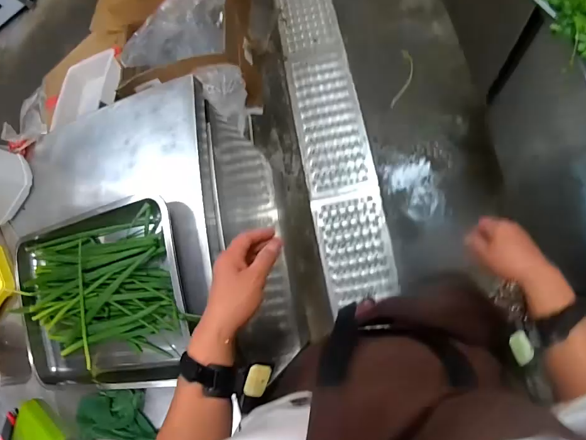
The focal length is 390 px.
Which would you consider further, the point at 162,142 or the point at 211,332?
the point at 162,142

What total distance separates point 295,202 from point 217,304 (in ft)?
3.304

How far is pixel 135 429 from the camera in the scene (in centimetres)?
57.2

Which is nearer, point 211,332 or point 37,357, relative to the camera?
point 211,332

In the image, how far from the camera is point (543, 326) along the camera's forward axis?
36.6 cm

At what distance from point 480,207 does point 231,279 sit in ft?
3.899

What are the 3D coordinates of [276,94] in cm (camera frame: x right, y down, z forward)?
(-7.1, -48.8, 146.5)

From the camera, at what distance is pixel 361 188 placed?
1.367 meters

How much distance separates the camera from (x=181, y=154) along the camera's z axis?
0.620 meters

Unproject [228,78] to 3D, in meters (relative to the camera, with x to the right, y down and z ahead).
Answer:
(-0.195, -0.409, 1.066)

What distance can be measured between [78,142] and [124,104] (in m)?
0.122

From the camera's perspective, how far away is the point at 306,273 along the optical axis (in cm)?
133.4

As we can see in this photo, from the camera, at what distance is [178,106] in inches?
25.59

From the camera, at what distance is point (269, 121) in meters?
1.458

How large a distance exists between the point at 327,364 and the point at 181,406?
162mm

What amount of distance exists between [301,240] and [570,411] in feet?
3.675

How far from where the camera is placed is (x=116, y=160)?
643mm

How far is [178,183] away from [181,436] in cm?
38.3

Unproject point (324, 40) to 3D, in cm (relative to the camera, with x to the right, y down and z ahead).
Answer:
(11.4, -73.9, 147.2)

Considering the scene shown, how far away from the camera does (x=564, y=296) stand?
0.353 metres
